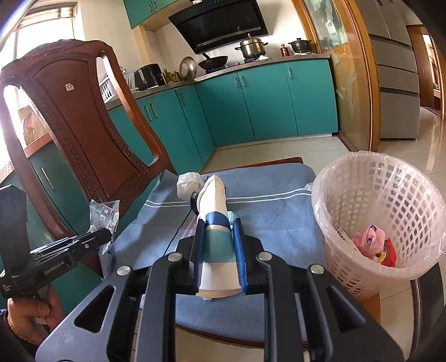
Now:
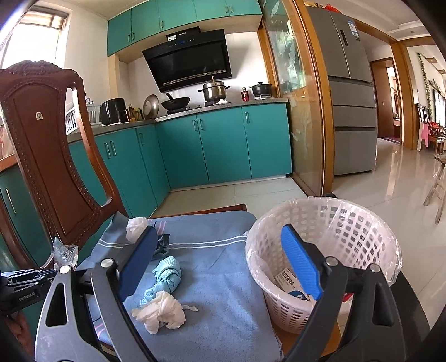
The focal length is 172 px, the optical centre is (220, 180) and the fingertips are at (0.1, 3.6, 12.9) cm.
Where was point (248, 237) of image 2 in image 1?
[313, 189]
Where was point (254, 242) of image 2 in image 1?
[321, 193]
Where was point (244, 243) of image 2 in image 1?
[306, 196]
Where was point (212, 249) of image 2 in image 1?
[273, 203]
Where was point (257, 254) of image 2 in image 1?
[325, 206]
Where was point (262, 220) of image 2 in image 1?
[326, 172]
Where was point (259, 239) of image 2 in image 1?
[323, 192]
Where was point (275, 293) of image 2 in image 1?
[346, 251]
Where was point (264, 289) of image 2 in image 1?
[335, 246]
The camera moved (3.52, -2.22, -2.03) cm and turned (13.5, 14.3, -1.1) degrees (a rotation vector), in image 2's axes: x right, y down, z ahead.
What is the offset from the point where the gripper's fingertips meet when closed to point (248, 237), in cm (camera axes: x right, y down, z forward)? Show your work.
Match in image 1: (313, 189)
Lens distortion: too large to triangulate
Depth ≈ 28.4 cm
Right of the camera ≈ 4.8 cm
Down from the camera ≈ 9.9 cm
From the fingertips = (right, down, depth) - fingertips = (4.8, 9.9, 28.4) - (0.1, 3.6, 12.9) = (4.7, 6.3, 15.5) cm
Is that point where the fingertips would close? no
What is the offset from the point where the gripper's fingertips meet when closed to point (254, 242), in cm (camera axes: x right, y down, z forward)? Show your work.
Match in image 1: (321, 193)
Lens distortion: too large to triangulate
Depth ≈ 26.0 cm
Right of the camera ≈ 5.3 cm
Down from the camera ≈ 9.9 cm
From the fingertips = (right, down, depth) - fingertips = (5.3, 9.9, 26.0) - (0.1, 3.6, 12.9) = (5.2, 6.3, 13.1) cm
Is that point where the fingertips would close? no
